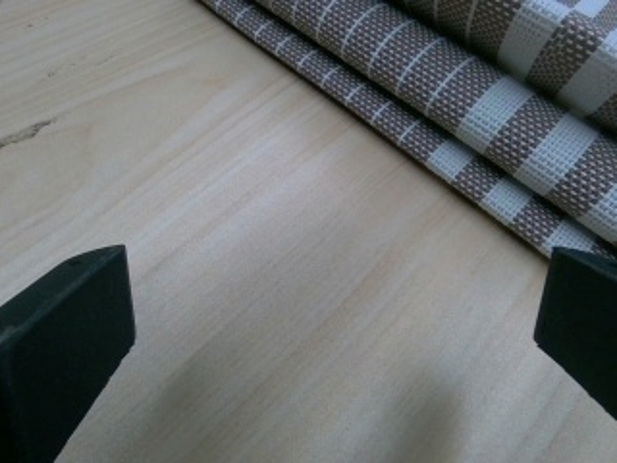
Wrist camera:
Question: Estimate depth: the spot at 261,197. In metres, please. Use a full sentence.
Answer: The spot at 261,197 has a depth from the camera of 0.144 metres.

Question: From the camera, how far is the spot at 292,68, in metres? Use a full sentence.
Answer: The range from the camera to the spot at 292,68 is 0.177 metres.

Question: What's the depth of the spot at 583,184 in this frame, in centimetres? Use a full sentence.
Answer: From where the picture was taken, the spot at 583,184 is about 12.5 centimetres away.

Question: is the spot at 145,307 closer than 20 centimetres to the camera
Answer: Yes

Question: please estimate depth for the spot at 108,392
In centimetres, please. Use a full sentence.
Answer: The camera is separated from the spot at 108,392 by 10.8 centimetres.

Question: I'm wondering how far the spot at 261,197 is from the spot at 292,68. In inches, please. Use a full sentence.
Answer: The vector from the spot at 292,68 to the spot at 261,197 has a length of 2.7 inches.

